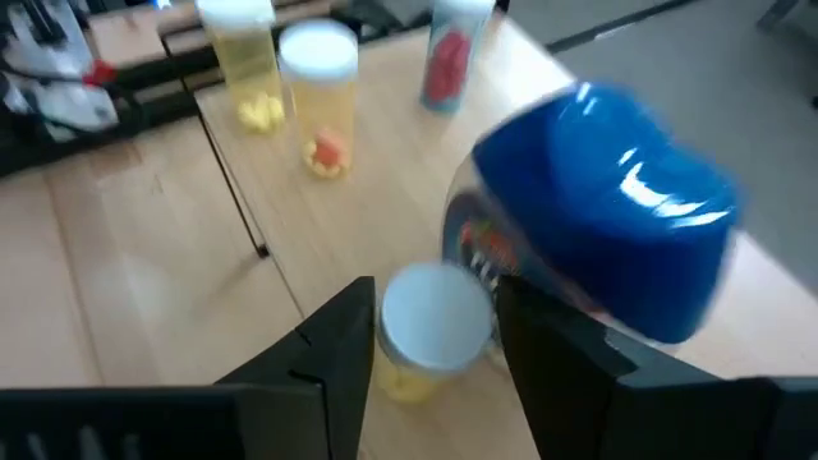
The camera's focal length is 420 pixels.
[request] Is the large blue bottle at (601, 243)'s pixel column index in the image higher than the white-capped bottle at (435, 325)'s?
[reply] yes
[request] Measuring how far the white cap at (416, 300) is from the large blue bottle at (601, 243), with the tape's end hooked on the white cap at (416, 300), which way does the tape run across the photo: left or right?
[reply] right
